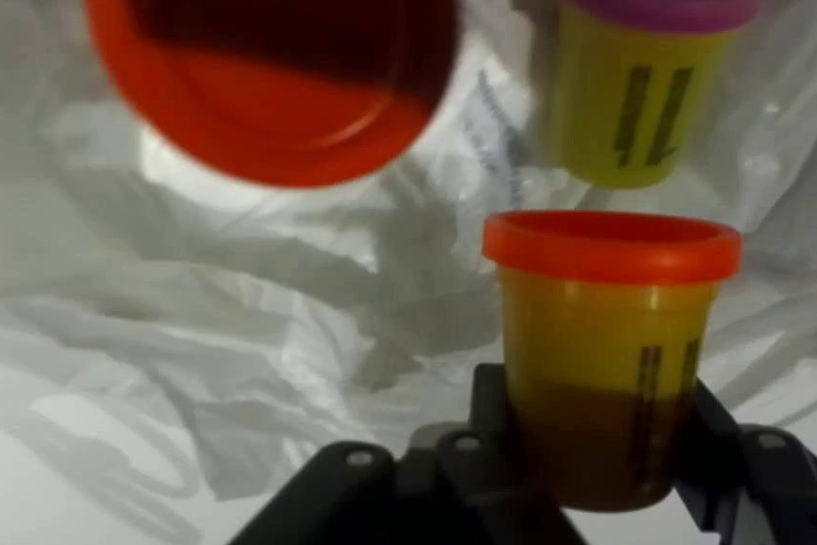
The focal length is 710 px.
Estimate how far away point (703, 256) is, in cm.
11.8
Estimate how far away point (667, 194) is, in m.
0.22
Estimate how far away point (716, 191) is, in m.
0.22
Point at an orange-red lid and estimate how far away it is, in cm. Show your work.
Position in the image: (612, 262)
Edges: (484, 240), (740, 255)
Apparent size = sqrt((740 - 484)^2 + (255 - 240)^2) = 256 px
Actual size: about 4.5 cm
Distance from the camera = focal length * actual size / apparent size = 710 * 4.5 / 256 = 12.5 cm
